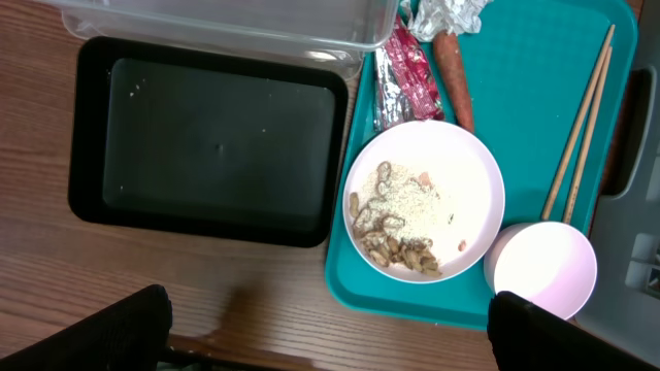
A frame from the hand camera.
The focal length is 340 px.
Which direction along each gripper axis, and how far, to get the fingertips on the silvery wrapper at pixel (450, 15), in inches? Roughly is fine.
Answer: It's 5 in right, 3 in up and 13 in forward in the gripper's frame.
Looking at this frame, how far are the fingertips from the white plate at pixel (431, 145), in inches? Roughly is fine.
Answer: 13 in.
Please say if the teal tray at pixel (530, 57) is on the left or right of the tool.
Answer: Right.
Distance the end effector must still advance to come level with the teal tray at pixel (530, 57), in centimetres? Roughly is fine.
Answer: About 35 cm, forward only.
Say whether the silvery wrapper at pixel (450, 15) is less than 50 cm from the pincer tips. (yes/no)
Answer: yes
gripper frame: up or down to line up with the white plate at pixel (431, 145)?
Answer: In the gripper frame, the vertical direction toward the white plate at pixel (431, 145) is down.
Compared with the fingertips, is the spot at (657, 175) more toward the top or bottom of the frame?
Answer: The spot at (657, 175) is nearer the top of the frame than the fingertips.
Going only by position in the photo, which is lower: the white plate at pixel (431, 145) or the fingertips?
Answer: In the photo, the fingertips appear lower than the white plate at pixel (431, 145).
